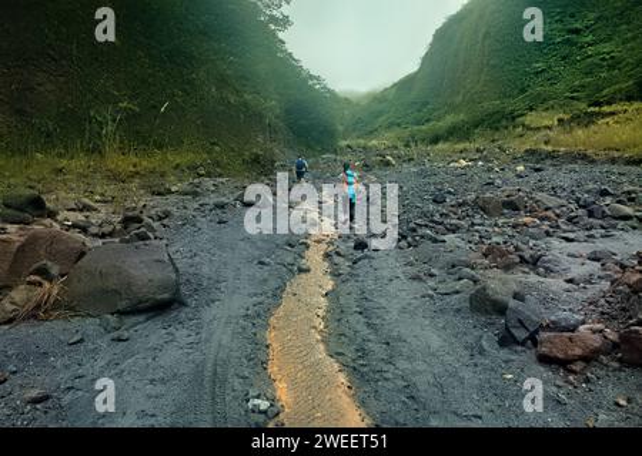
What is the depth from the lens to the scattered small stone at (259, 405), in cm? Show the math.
Opposite edges: (247, 404), (271, 406)
True span parallel to the image plane ≈ 22.4 cm
Apparent span = √((271 - 247)² + (406 - 404)²) = 24 px
Focal length ≈ 550 px
Distance = focal length × true span / apparent span = 550 × 22.4 / 24 = 513.3 cm
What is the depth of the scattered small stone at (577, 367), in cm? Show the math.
Opposite edges: (566, 370), (587, 364)
True span parallel to the image plane ≈ 21.7 cm
Apparent span = √((587 - 566)² + (370 - 364)²) = 22 px
Distance = focal length × true span / apparent span = 550 × 21.7 / 22 = 542.5 cm
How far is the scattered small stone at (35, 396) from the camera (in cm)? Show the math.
Opposite edges: (23, 396), (50, 396)
True span parallel to the image plane ≈ 26.7 cm
Apparent span = 50 - 23 = 27 px
Distance = focal length × true span / apparent span = 550 × 26.7 / 27 = 543.9 cm
